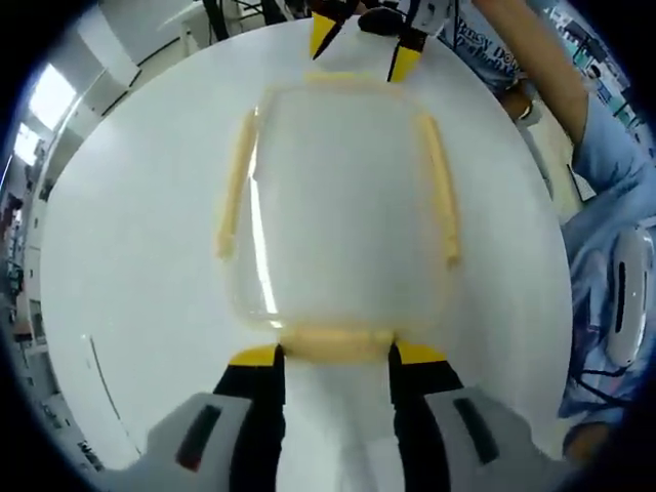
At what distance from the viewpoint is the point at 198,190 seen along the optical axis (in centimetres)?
13.8

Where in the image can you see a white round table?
[133,256]

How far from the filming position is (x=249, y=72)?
0.551ft

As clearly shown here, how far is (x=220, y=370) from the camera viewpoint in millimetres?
112

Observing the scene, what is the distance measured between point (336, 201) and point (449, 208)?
77mm

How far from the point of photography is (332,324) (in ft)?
0.387

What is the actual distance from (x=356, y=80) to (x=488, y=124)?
13.7 centimetres

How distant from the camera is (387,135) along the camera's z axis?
143mm

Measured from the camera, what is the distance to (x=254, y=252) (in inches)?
5.02

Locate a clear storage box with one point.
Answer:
(343, 215)

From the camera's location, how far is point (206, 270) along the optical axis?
12.6 cm

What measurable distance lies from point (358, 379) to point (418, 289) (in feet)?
0.215

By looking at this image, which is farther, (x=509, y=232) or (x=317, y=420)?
(x=509, y=232)

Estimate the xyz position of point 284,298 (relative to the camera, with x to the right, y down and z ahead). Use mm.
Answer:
(-29, 32, 122)

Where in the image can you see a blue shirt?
[605,154]

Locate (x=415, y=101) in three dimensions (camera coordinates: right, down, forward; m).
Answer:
(0.073, -0.126, 0.151)

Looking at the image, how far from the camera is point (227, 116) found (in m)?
0.153

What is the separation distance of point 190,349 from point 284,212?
11.9 centimetres

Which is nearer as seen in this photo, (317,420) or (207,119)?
(317,420)
